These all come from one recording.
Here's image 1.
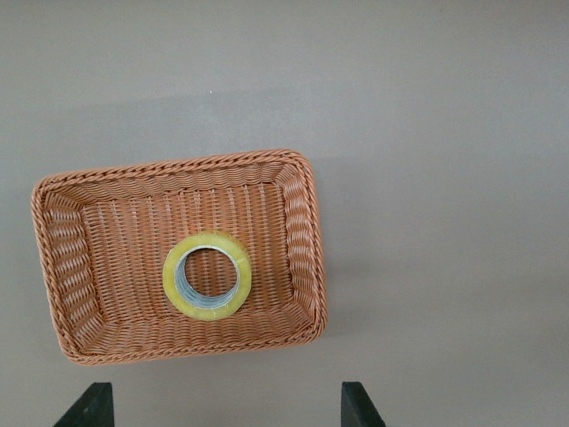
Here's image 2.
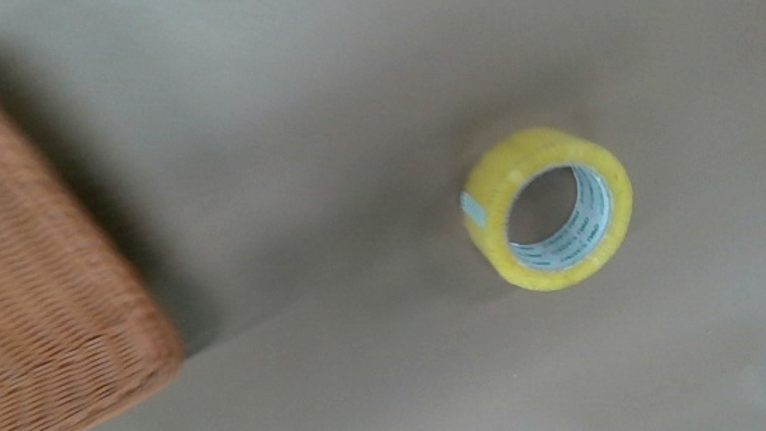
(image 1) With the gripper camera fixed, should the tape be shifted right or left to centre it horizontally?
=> Right.
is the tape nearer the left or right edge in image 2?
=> Right.
